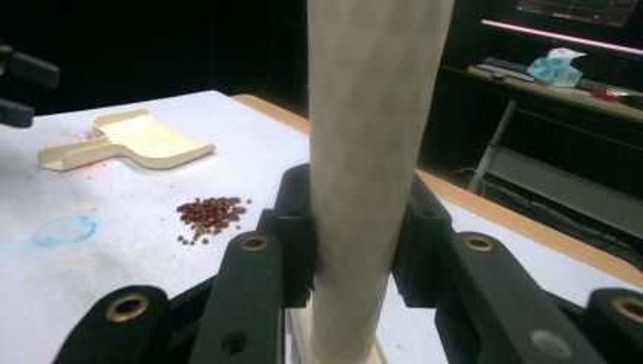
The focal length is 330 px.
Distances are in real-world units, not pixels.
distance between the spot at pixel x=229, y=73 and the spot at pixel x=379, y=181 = 156 cm.
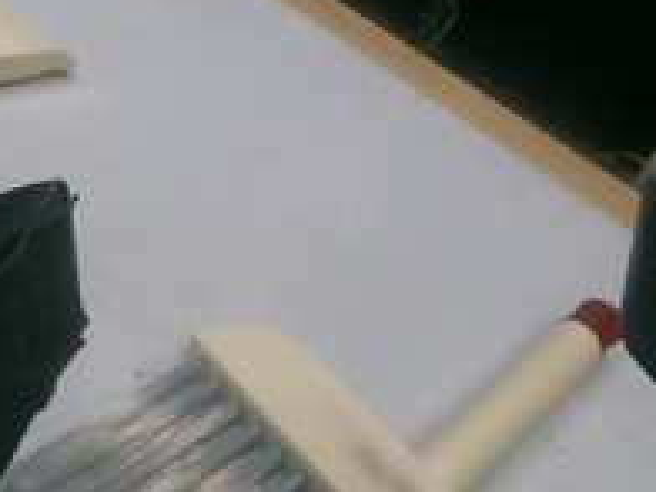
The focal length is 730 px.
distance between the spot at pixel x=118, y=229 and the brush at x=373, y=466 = 14 cm.
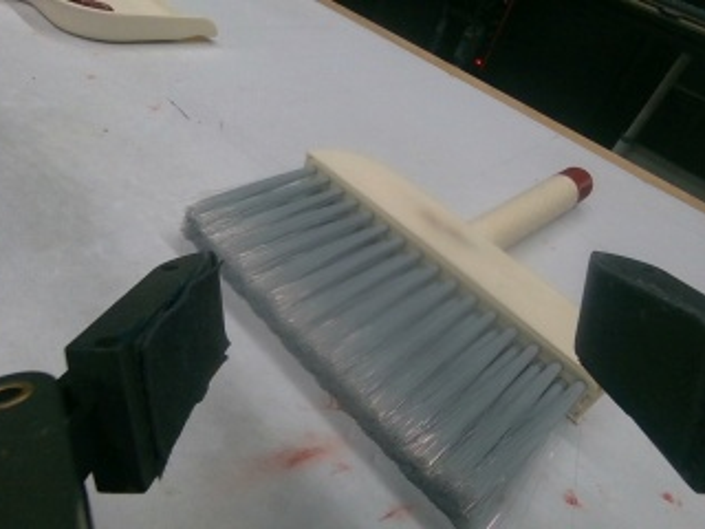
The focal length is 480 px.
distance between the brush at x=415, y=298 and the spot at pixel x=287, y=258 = 5 cm.
